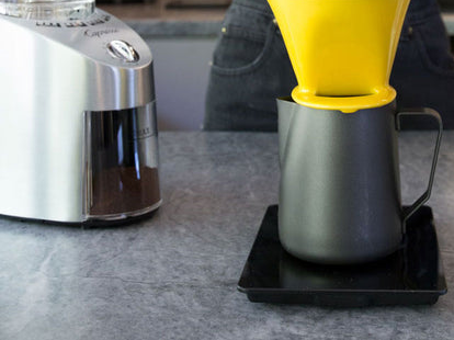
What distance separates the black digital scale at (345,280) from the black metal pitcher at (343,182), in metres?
0.076 m
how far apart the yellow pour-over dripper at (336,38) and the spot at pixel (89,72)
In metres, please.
0.249 m
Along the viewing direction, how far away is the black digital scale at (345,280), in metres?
1.023 m
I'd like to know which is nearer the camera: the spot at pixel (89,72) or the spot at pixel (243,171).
the spot at pixel (89,72)
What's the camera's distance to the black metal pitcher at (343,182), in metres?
1.033 m
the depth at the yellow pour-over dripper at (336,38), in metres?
1.019 m
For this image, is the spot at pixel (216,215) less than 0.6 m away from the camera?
nope
